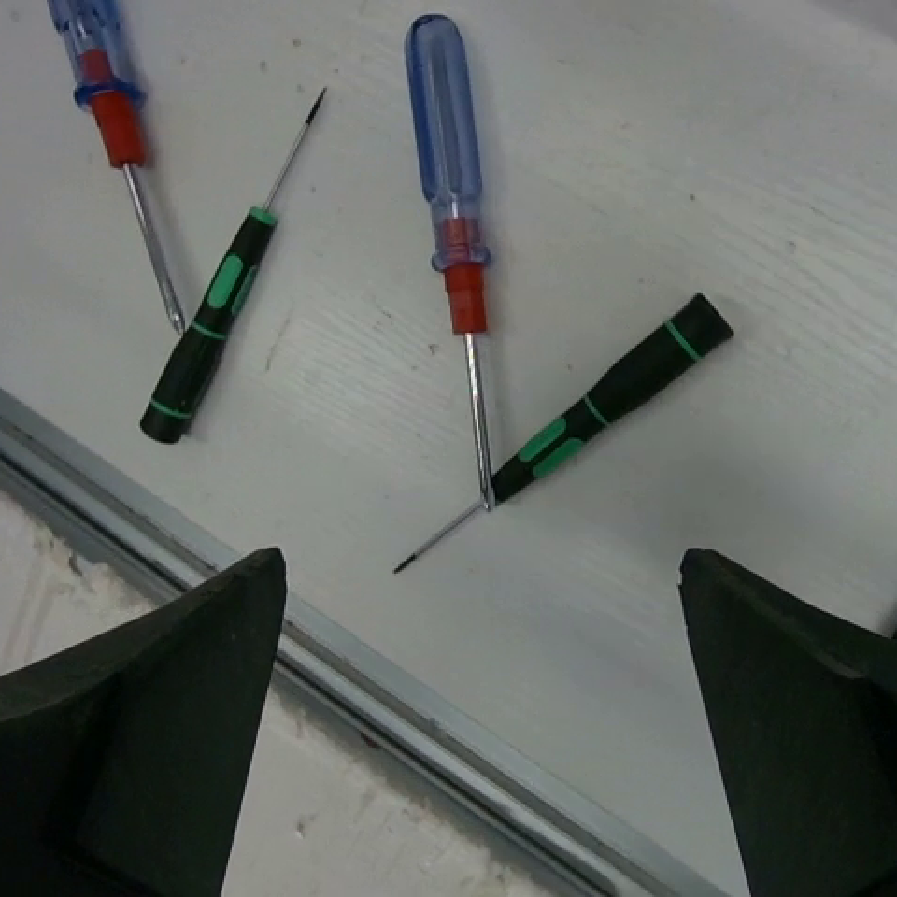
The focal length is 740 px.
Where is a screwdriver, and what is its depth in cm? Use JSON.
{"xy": [195, 355], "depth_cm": 27.9}
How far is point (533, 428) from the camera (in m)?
0.26
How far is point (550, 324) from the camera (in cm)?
24.9
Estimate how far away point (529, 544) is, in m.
0.26
